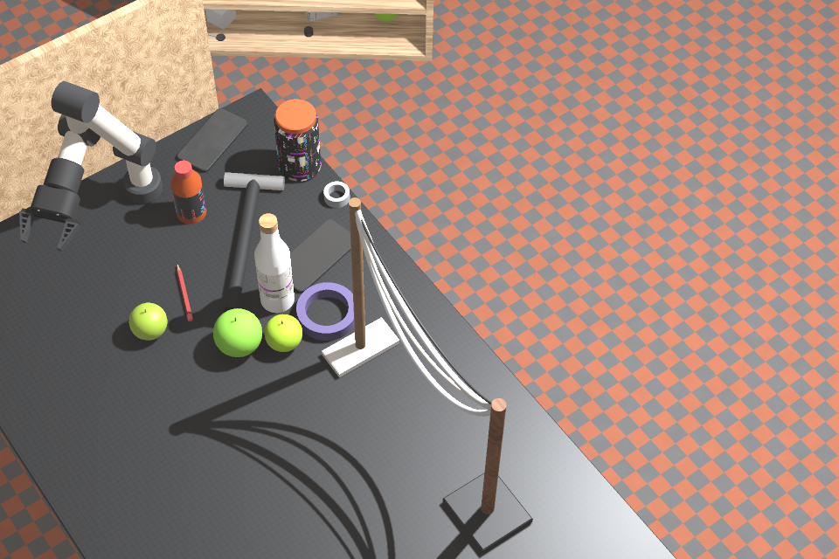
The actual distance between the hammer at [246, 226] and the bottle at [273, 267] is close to 0.21 m.
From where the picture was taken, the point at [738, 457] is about 3.22 m away.
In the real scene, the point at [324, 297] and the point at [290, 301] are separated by 0.06 m, point to point.
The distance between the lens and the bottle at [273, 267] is 2.53 m.
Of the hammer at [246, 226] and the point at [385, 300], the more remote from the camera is the hammer at [246, 226].
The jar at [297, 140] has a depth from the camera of 2.70 m.
